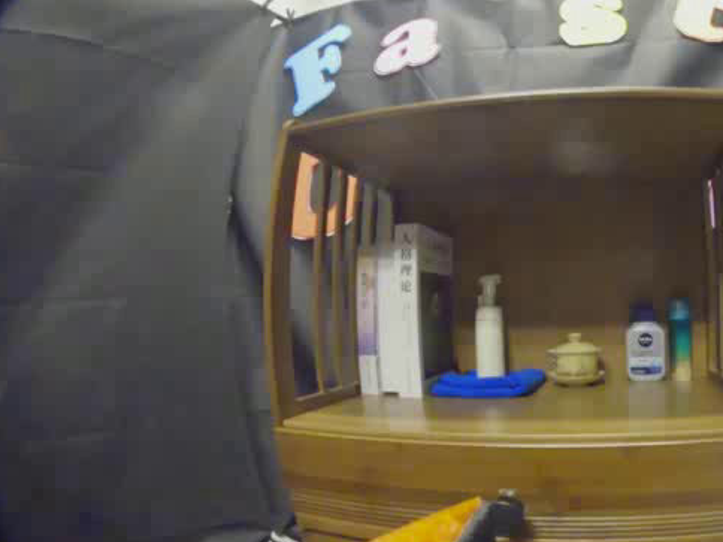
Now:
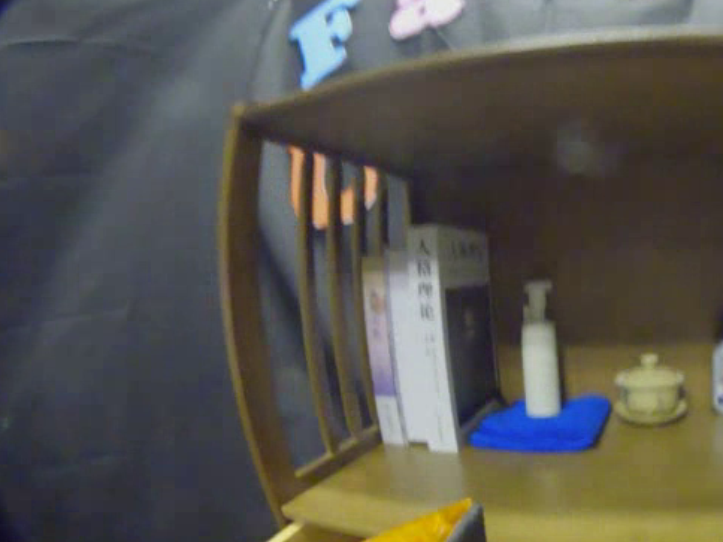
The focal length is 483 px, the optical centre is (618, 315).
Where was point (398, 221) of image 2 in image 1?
[384, 221]
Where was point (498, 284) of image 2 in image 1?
[458, 278]
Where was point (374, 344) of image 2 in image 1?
[361, 312]
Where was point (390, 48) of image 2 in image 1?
[374, 83]
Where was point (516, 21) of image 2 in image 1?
[482, 66]
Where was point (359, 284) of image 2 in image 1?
[353, 266]
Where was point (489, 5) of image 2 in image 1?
[461, 49]
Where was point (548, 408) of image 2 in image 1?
[495, 372]
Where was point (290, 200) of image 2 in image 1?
[279, 214]
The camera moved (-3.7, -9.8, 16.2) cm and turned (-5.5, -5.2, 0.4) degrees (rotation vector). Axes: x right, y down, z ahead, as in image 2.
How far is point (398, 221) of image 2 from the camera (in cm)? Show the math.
Match in image 1: (384, 221)
Lens distortion: too large to triangulate
Estimated depth ~ 57.8 cm
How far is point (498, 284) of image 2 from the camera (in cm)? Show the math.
Match in image 1: (458, 278)
Lens distortion: too large to triangulate
Estimated depth ~ 62.3 cm
